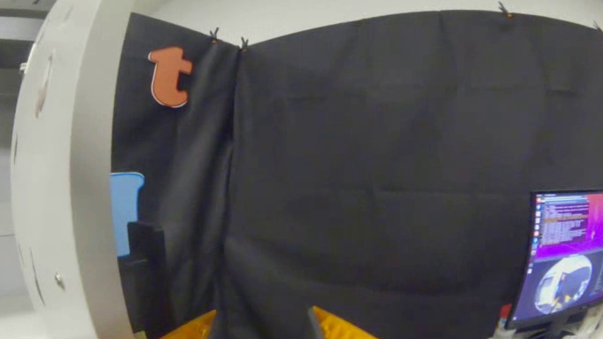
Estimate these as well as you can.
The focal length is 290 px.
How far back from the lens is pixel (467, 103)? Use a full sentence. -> The estimated depth of pixel (467, 103) from the camera is 64.7 cm.
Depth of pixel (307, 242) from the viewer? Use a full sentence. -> The camera's distance to pixel (307, 242) comes out to 81.9 cm.
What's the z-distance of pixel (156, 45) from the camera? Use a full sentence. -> Along the camera's viewing axis, pixel (156, 45) is 82.1 cm out.
